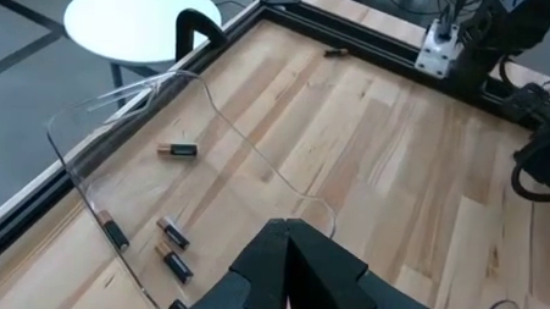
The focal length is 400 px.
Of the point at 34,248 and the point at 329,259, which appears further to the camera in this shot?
the point at 34,248

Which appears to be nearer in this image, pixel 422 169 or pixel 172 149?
pixel 172 149

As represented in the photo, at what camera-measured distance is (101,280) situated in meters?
0.38

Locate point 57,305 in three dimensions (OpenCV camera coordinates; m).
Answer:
(-0.205, 0.143, 0.355)

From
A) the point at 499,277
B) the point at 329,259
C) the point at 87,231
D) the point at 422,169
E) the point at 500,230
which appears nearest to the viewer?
the point at 329,259

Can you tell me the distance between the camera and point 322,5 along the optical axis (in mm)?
795

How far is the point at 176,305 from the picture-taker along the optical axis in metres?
0.37

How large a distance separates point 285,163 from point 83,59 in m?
1.85

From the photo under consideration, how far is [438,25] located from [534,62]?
223.8 centimetres

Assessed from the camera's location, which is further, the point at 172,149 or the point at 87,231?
the point at 172,149

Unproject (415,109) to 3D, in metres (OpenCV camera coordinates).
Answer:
(0.219, -0.070, 0.636)

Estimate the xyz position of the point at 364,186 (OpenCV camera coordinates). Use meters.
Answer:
(0.113, 0.041, 0.514)

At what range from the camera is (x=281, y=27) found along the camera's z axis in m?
0.74

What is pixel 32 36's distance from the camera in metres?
2.05

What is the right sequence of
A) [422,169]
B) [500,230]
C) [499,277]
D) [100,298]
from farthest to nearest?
[422,169]
[500,230]
[499,277]
[100,298]

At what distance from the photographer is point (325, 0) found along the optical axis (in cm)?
80.9

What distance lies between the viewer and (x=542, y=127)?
502mm

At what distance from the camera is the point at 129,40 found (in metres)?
0.98

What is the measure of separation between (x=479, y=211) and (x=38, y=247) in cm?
52.1

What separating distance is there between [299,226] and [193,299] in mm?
320

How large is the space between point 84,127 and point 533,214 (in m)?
0.59

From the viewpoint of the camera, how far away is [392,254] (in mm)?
453

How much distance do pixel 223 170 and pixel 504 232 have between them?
35.8 centimetres
